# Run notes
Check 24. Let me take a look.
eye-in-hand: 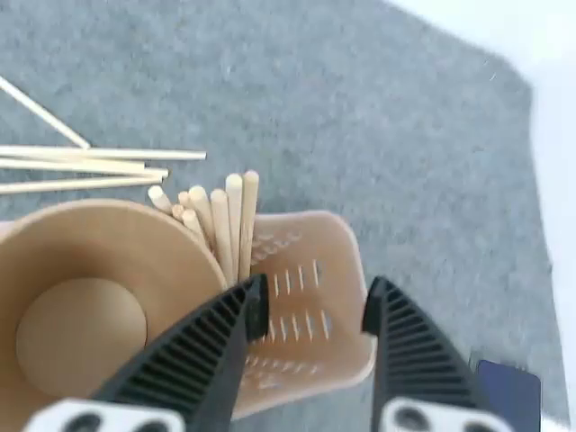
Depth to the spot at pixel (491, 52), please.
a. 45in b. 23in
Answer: b. 23in
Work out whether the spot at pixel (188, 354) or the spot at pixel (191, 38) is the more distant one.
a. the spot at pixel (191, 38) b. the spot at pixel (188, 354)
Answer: a. the spot at pixel (191, 38)
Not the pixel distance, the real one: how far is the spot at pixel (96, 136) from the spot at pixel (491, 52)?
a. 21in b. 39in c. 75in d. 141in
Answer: a. 21in
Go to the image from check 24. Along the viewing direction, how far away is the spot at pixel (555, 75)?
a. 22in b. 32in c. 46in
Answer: a. 22in
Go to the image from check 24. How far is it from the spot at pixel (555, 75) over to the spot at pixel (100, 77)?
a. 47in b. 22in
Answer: b. 22in
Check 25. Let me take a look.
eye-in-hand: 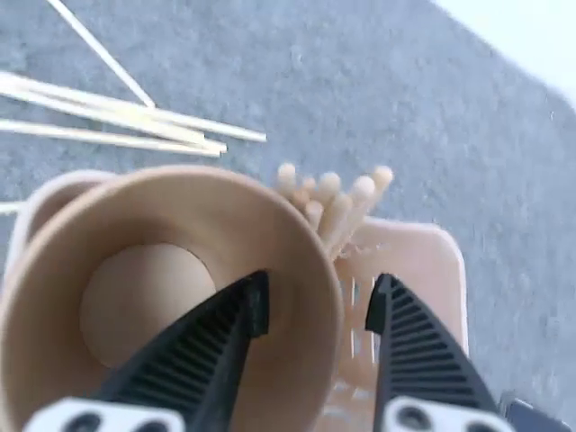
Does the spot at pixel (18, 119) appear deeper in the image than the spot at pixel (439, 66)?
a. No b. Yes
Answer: a. No
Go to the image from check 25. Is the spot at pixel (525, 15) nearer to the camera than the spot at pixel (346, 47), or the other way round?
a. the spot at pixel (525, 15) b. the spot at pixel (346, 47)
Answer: b. the spot at pixel (346, 47)
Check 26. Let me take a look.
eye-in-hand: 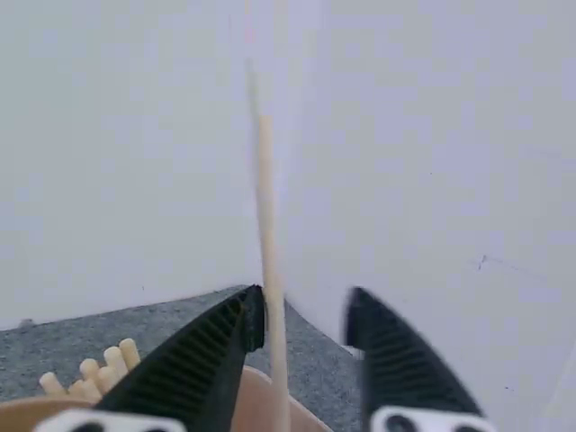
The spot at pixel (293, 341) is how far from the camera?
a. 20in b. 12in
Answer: a. 20in
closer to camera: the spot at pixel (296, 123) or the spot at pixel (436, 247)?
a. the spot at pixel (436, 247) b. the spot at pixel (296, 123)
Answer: a. the spot at pixel (436, 247)
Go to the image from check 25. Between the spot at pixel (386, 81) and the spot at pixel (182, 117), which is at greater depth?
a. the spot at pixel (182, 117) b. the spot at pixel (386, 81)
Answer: b. the spot at pixel (386, 81)
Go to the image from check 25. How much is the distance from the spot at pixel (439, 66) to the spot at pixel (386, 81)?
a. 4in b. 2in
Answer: a. 4in
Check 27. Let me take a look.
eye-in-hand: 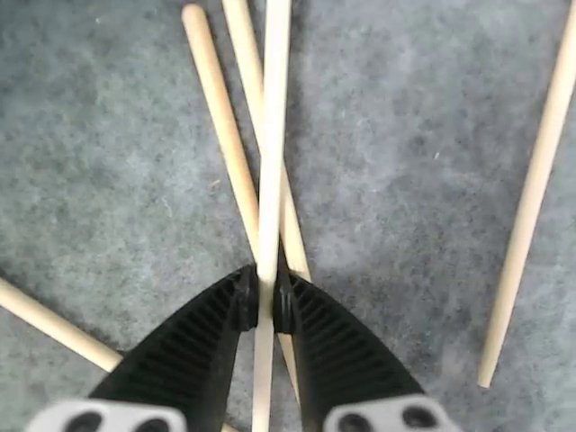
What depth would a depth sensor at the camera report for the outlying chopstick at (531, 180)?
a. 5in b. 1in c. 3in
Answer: a. 5in
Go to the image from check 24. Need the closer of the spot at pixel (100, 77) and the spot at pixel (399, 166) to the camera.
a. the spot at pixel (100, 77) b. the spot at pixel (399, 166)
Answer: a. the spot at pixel (100, 77)
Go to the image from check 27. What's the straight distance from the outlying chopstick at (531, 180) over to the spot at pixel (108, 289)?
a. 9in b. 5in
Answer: b. 5in
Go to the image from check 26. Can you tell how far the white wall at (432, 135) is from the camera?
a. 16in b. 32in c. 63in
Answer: a. 16in
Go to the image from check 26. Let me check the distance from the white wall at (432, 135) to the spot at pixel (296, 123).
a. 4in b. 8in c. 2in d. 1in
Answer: b. 8in
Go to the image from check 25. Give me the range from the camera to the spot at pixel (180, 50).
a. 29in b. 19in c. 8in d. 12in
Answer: d. 12in
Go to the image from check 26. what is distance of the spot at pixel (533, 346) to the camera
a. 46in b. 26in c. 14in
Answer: c. 14in
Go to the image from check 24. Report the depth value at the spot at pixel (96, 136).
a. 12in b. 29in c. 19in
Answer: a. 12in
